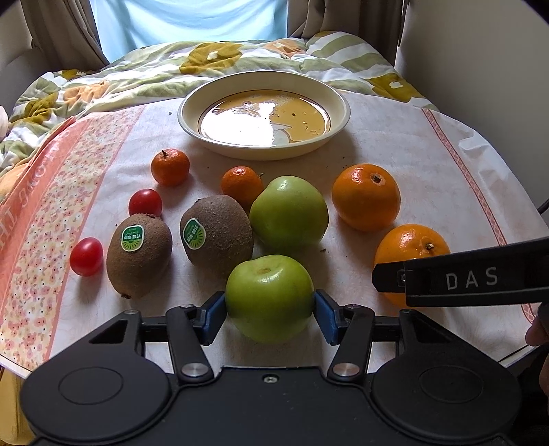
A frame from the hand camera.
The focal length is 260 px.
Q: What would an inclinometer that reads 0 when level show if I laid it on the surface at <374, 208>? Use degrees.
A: Around 54°.
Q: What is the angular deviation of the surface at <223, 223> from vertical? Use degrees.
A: Around 68°.
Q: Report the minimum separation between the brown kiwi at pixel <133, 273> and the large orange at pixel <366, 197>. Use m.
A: Around 0.128 m.
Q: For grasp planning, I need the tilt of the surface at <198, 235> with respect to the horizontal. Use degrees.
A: Around 34°.
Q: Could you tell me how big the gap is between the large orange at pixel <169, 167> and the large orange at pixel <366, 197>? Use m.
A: Around 0.134 m.
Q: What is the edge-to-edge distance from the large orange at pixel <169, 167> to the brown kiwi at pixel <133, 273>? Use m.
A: Around 0.057 m.
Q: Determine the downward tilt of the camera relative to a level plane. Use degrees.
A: Around 55°.
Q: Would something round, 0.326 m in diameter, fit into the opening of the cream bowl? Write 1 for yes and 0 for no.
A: 0
